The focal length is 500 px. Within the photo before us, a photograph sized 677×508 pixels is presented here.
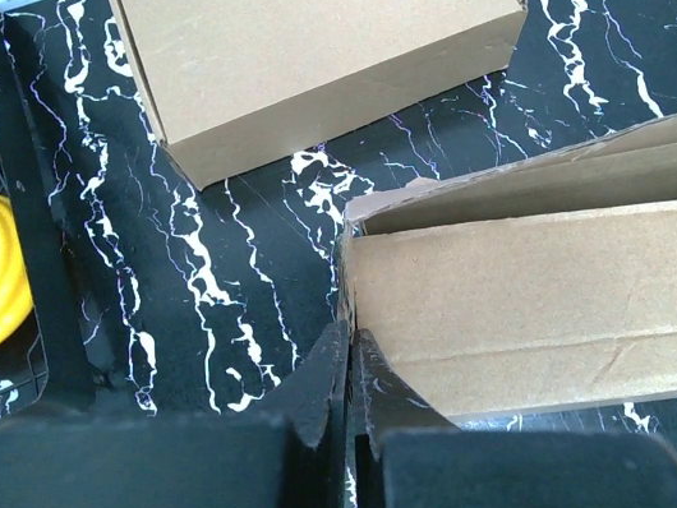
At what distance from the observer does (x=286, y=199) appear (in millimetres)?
371

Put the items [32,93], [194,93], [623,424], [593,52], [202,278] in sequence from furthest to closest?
[32,93]
[593,52]
[202,278]
[194,93]
[623,424]

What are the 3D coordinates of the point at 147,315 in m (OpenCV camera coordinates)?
(-0.134, 0.044, 0.353)

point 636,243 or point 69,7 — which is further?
point 69,7

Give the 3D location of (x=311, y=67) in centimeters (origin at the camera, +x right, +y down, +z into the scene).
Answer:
(-1.8, -12.3, 33.3)

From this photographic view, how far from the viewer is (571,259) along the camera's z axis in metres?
0.19

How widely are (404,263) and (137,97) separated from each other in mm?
330

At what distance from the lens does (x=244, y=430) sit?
0.03m

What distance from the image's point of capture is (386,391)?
0.09 metres

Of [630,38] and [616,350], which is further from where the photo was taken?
[630,38]

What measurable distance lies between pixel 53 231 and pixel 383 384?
33.9 cm

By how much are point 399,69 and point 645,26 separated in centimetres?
21.6

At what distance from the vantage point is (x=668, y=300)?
190mm

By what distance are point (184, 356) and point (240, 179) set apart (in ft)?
0.45

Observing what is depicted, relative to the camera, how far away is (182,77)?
0.34 m

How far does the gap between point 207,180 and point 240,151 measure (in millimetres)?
38

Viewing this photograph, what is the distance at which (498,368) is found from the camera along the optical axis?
17.5cm

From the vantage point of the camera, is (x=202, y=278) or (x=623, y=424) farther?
(x=202, y=278)

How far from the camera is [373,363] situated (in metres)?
0.11

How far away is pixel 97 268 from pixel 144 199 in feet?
0.20

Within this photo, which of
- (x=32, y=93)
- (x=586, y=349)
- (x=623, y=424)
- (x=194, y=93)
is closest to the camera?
(x=586, y=349)

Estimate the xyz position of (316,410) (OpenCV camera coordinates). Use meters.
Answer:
(-0.004, 0.026, 0.082)

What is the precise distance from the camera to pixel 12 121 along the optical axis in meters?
0.38
